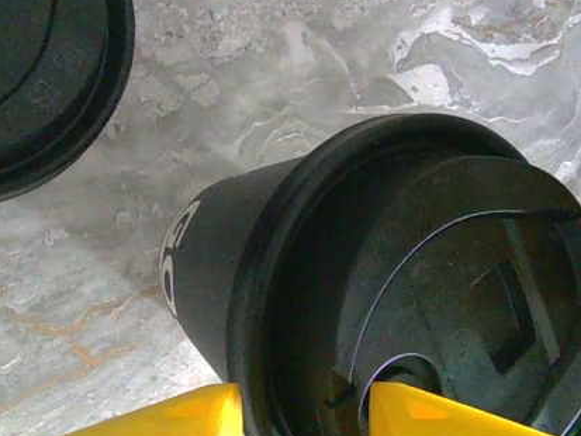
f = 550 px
Prompt: Depth reading at the spot at [41, 342] in inches?
Response: 7.2

Prompt: What's the depth of the spot at [253, 412] in this frame in inches?
Response: 4.0

Prompt: between the spot at [293, 431] and the spot at [21, 401] which is further from camera
Response: spot at [21, 401]

Prompt: What's the depth to the spot at [488, 173] in inches?
Response: 4.4

